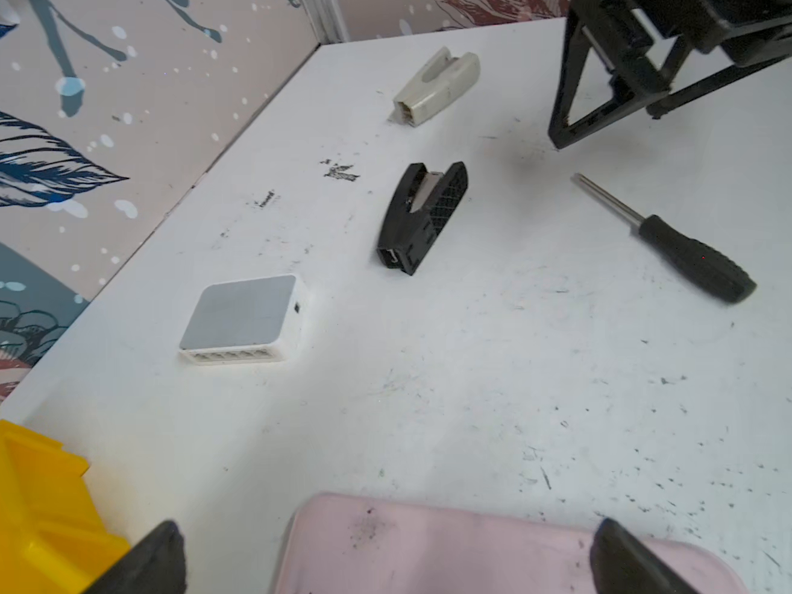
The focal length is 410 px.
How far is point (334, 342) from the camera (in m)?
0.322
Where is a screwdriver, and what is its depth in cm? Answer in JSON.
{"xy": [713, 272], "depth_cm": 24.4}
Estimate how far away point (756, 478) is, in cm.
19.5
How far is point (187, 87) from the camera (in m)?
0.560
